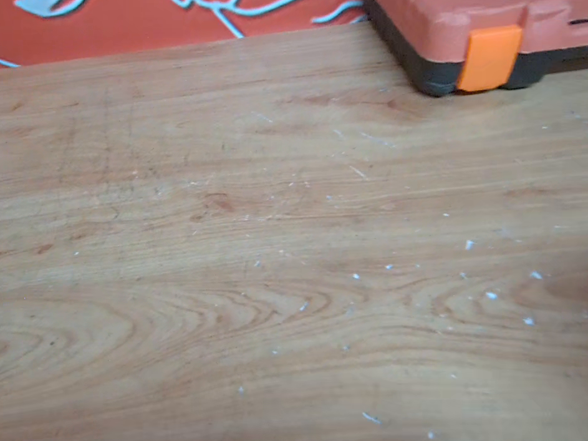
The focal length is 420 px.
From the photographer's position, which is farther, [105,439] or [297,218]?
[297,218]

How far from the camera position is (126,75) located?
40.4 cm

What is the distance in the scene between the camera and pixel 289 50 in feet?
1.387

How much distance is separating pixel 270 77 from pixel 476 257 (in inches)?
9.26

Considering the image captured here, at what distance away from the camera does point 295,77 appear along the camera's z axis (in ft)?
1.261

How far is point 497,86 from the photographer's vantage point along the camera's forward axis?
34.4 cm

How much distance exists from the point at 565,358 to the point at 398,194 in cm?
11.5

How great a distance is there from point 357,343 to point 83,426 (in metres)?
0.128

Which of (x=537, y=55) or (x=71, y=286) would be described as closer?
(x=71, y=286)

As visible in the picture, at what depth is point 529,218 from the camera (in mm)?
257

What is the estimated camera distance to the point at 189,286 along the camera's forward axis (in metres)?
0.221

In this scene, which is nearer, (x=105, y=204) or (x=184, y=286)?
(x=184, y=286)

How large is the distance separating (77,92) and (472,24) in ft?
1.096

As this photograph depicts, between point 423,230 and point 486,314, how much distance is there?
5.6 cm

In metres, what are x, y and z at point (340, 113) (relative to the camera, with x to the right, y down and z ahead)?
(0.033, -0.077, 0.339)

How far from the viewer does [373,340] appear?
20.0cm

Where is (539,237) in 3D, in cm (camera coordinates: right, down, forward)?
(12.8, 0.9, 24.7)

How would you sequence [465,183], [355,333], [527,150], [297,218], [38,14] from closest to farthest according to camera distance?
1. [355,333]
2. [297,218]
3. [465,183]
4. [527,150]
5. [38,14]

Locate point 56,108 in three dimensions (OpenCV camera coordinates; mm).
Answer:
(-221, -98, 365)

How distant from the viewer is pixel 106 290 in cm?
21.9

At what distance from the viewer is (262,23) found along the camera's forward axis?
1.563 ft

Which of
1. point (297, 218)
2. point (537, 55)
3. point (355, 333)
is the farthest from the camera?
point (537, 55)

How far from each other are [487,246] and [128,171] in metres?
0.233
